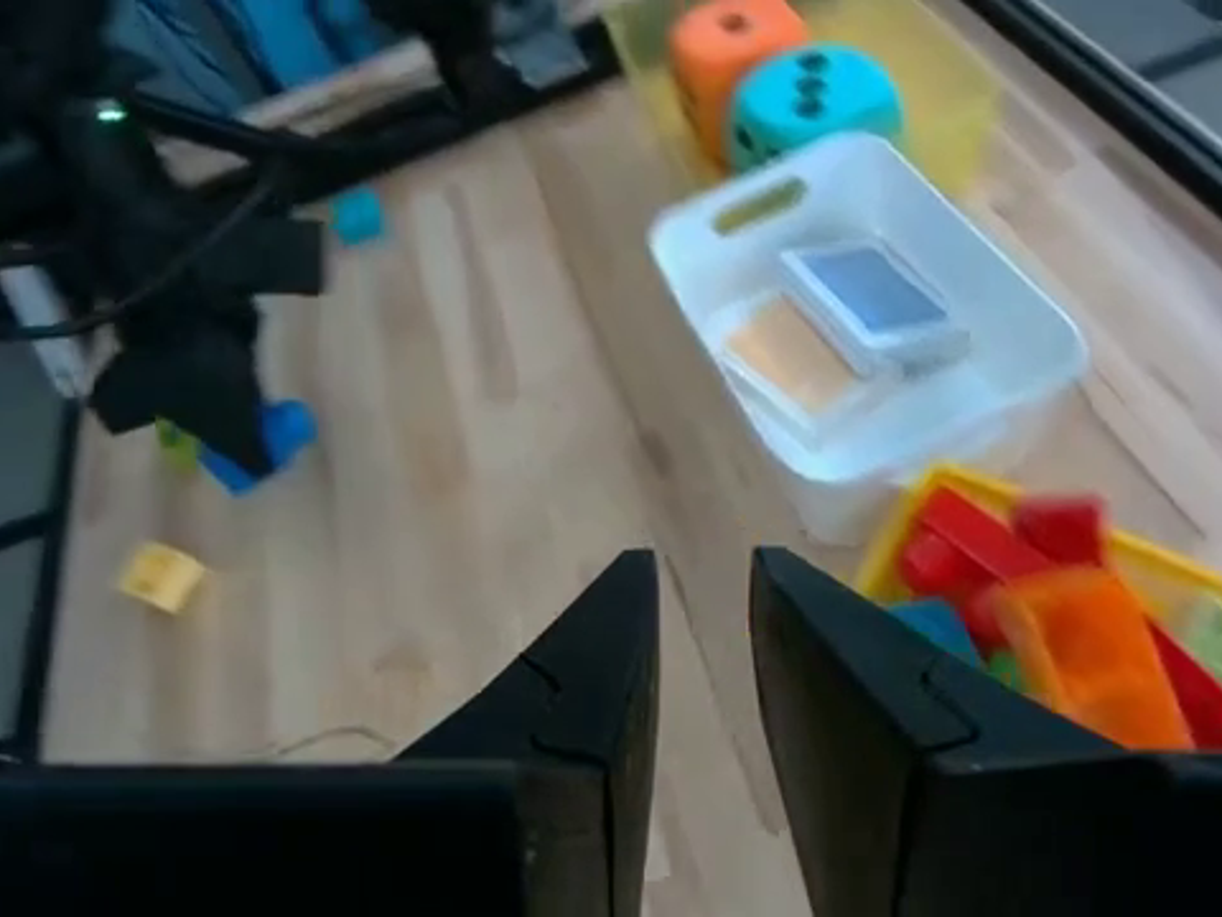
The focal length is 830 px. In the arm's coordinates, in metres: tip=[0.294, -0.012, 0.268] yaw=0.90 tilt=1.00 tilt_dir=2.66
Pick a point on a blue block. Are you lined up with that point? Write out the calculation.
Blue block: pixel (283, 424)
Spot straight below the gripper: (861, 886)
Error right in the picture ≈ -0.282 m
Error up in the picture ≈ 0.236 m
Picture right, in the arm's axes = (cos(yaw), sin(yaw)) = (cos(0.90), sin(0.90)) = (0.622, 0.783)
Picture up, in the arm's axes = (-sin(yaw), cos(yaw)) = (-0.783, 0.622)
Move = error right × picture right + error up × picture up = -0.282 × (0.622, 0.783) + 0.236 × (-0.783, 0.622) = (-0.360, -0.074) m
Goal = tip + move = (0.294, -0.012) + (-0.360, -0.074) = (-0.066, -0.086) m
Length of the move = √((-0.360)² + (-0.074)²) = 0.368 m
Lined up (within 0.02 m)? 0.368 ≥ 0.02, so no
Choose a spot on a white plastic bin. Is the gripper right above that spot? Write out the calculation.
White plastic bin: pixel (838, 192)
Spot straight below the gripper: (861, 886)
Error right in the picture ≈ 0.043 m (as if seen from straight overhead; perspective puts the point's pixel left of the landing spot)
Error up in the picture ≈ 0.342 m
Picture right, in the arm's axes = (cos(yaw), sin(yaw)) = (cos(0.90), sin(0.90)) = (0.622, 0.783)
Picture up, in the arm's axes = (-sin(yaw), cos(yaw)) = (-0.783, 0.622)
Move = error right × picture right + error up × picture up = 0.043 × (0.622, 0.783) + 0.342 × (-0.783, 0.622) = (-0.241, 0.246) m
Goal = tip + move = (0.294, -0.012) + (-0.241, 0.246) = (0.053, 0.234) m
Length of the move = √((-0.241)² + 0.246²) = 0.344 m
Lined up (within 0.02 m)? 0.344 ≥ 0.02, so no
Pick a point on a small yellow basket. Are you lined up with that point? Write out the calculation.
Small yellow basket: pixel (1162, 574)
Spot straight below the gripper: (861, 886)
Error right in the picture ≈ 0.131 m
Error up in the picture ≈ 0.096 m
Picture right, in the arm's axes = (cos(yaw), sin(yaw)) = (cos(0.90), sin(0.90)) = (0.622, 0.783)
Picture up, in the arm's axes = (-sin(yaw), cos(yaw)) = (-0.783, 0.622)
Move = error right × picture right + error up × picture up = 0.131 × (0.622, 0.783) + 0.096 × (-0.783, 0.622) = (0.006, 0.162) m
Goal = tip + move = (0.294, -0.012) + (0.006, 0.162) = (0.300, 0.150) m
Length of the move = √(0.006² + 0.162²) = 0.162 m
Lined up (within 0.02 m)? 0.162 ≥ 0.02, so no
